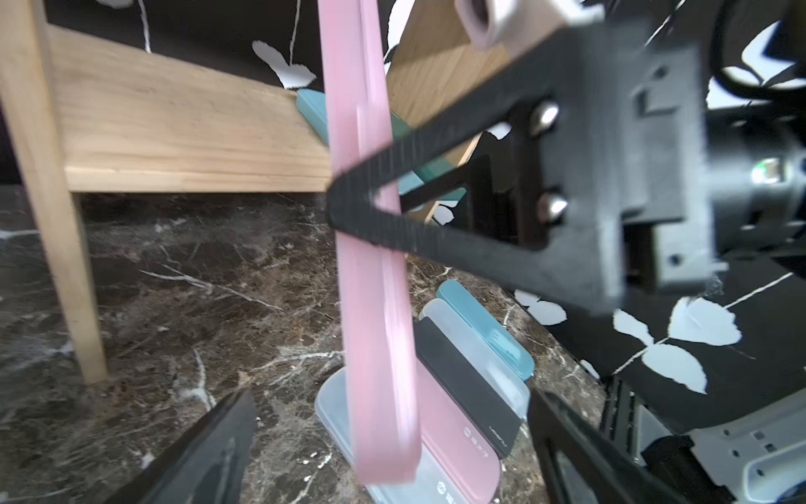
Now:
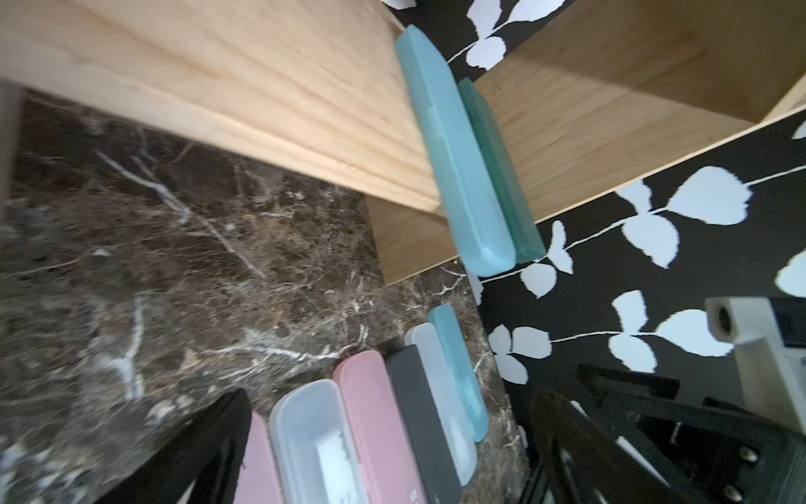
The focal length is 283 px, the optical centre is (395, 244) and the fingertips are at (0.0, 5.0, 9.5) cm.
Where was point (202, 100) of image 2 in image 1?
[173, 168]
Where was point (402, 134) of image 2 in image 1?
[309, 151]
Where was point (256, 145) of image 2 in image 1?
[208, 180]
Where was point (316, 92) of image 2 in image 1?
[236, 148]
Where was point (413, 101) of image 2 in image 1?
[316, 131]
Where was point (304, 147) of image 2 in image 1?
[235, 174]
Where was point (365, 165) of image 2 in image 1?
[281, 172]
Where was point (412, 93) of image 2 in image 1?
[314, 127]
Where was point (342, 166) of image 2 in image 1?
[264, 177]
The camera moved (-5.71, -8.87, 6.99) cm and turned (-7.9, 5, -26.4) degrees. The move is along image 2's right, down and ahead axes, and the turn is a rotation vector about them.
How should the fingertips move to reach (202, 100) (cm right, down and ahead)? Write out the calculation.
In image 1: (173, 168)
Lens distortion: small
Corrected for the turn = (173, 168) rotated by (7.9, -5, 26.4) degrees = (189, 5)
Parallax in y = 5 − 100 = -95 px
Pixels from centre = 5 − 244 = -239 px
Depth = (focal length × move down − pixels from centre × move ahead) / parallax = (283 × (-8.87) − (-239) × 6.99) / (-95) = (-2510.21 − (-1670.61)) / (-95) = -839.6 / (-95) = 8.8 cm
Right of the camera ≈ -6.0 cm
Down from the camera ≈ -4.2 cm
Offset = (right, down, depth) − fingertips = (-6.0, -4.2, 8.8) − (0.0, 5.0, 9.5) = (-6.0, -9.2, -0.7) cm
Between the fingers? no
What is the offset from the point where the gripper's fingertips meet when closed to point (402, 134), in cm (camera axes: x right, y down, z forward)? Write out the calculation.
In image 1: (309, 151)
Lens distortion: small
Corrected for the turn = (309, 151) rotated by (7.9, -5, 26.4) degrees = (340, 66)
Parallax in y = 66 − 134 = -68 px
Pixels from centre = 66 − 244 = -178 px
Depth = (focal length × move down − pixels from centre × move ahead) / parallax = (283 × (-8.87) − (-178) × 6.99) / (-68) = (-2510.21 − (-1244.22)) / (-68) = -1265.99 / (-68) = 18.6 cm
Right of the camera ≈ 0.4 cm
Down from the camera ≈ -6.9 cm
Offset = (right, down, depth) − fingertips = (0.4, -6.9, 18.6) − (0.0, 5.0, 9.5) = (0.4, -11.9, 9.1) cm
Between the fingers? no
